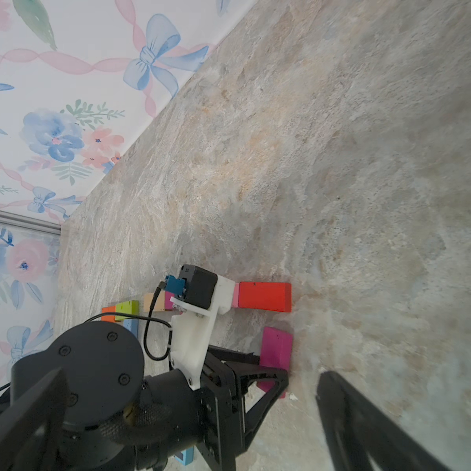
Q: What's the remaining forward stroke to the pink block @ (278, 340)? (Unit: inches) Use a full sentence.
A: The approach depth from the fingertips to the pink block @ (278, 340) is about 5.7 in.
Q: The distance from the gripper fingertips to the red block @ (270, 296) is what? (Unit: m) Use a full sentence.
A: Distance from the claw tips to the red block @ (270, 296) is estimated at 0.222 m.
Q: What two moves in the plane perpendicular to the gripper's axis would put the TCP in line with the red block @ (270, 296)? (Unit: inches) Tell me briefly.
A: It's 3.2 in to the right and 4.1 in down.
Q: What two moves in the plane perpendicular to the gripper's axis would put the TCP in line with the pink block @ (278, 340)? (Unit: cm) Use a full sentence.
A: Move the gripper 8.5 cm to the right and 13.4 cm down.
